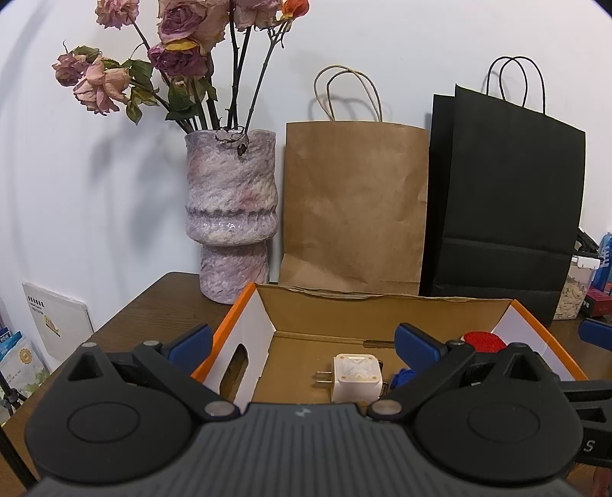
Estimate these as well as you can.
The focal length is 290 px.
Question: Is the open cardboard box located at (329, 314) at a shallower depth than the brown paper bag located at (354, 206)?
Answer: yes

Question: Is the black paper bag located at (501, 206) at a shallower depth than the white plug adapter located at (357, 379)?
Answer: no

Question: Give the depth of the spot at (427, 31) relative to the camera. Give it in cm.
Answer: 32.3 centimeters

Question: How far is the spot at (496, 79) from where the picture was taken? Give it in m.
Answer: 0.332 meters

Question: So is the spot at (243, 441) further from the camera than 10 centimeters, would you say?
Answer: no

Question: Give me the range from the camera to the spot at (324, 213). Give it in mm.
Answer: 389 millimeters

